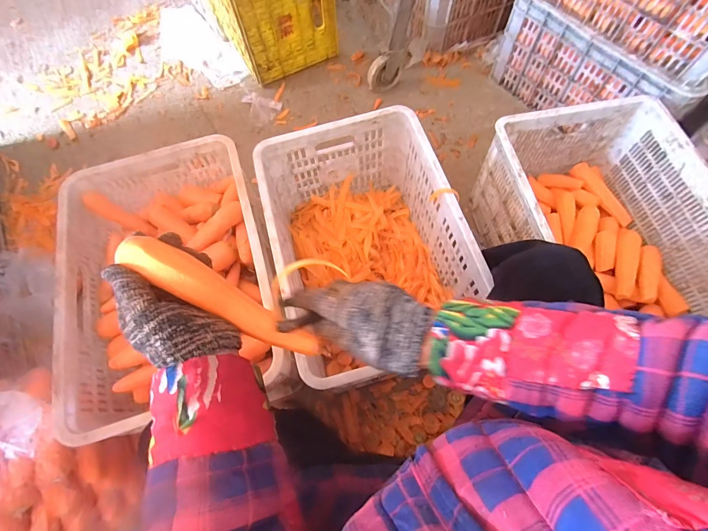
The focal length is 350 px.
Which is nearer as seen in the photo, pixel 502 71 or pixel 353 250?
pixel 353 250

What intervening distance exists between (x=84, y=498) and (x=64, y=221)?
0.493 m

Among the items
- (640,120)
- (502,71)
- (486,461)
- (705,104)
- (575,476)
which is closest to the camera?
(575,476)

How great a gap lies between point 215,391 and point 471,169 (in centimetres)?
94.4

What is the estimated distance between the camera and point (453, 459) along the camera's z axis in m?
0.231

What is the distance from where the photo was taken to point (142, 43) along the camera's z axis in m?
1.305

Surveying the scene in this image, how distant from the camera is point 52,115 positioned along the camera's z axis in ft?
3.931

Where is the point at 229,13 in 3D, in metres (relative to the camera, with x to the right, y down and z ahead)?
(-0.360, -0.731, 1.015)

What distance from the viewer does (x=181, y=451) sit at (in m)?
0.245

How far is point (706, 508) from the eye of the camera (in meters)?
0.135

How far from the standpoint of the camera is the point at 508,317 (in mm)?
287

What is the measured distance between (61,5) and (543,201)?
1.985 m

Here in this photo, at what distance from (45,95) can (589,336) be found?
1.732 metres

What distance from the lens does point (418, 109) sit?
109.6cm

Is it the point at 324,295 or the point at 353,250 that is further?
the point at 353,250

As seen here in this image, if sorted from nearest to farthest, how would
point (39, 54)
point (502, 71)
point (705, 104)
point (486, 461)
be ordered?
point (486, 461) < point (705, 104) < point (502, 71) < point (39, 54)

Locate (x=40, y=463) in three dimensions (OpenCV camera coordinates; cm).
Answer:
(-46.8, 29.7, 52.4)

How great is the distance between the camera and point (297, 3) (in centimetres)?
100.6

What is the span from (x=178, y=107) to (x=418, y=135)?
89.8 cm

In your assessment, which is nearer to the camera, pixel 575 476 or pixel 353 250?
pixel 575 476

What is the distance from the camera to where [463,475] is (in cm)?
21.6

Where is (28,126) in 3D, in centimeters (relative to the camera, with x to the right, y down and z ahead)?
(-110.1, -47.0, 118.4)

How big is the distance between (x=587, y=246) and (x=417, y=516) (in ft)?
2.725
